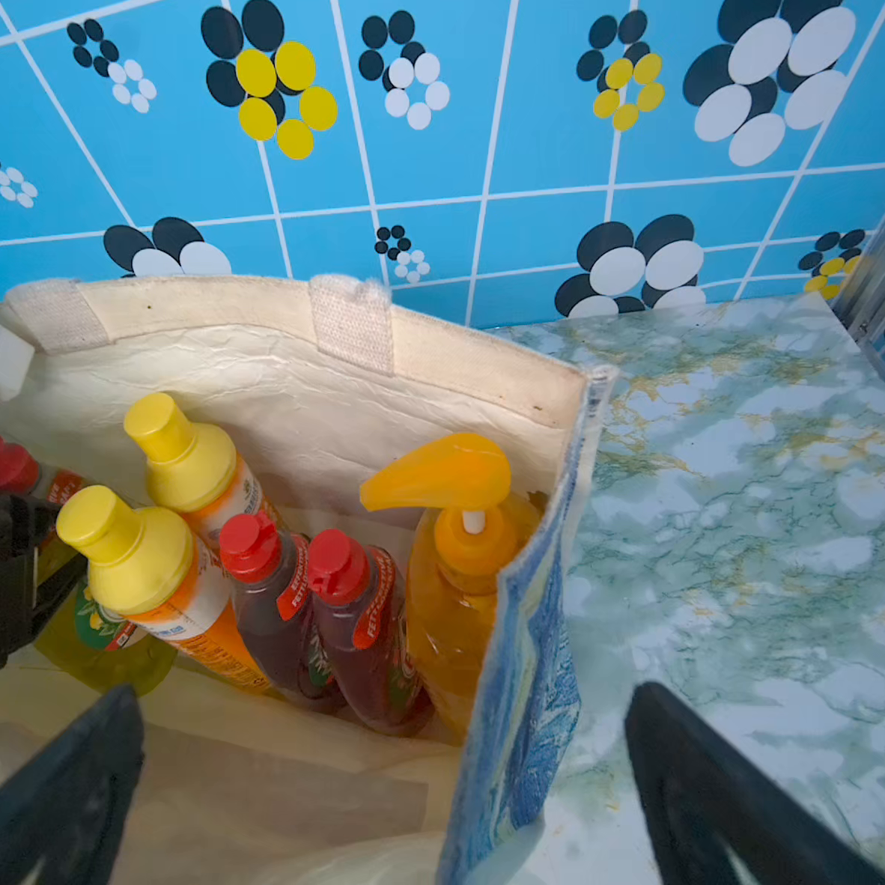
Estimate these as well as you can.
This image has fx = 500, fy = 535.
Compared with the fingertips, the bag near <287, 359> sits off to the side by 0.045 m left.
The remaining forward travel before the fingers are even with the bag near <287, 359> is 0.179 m.
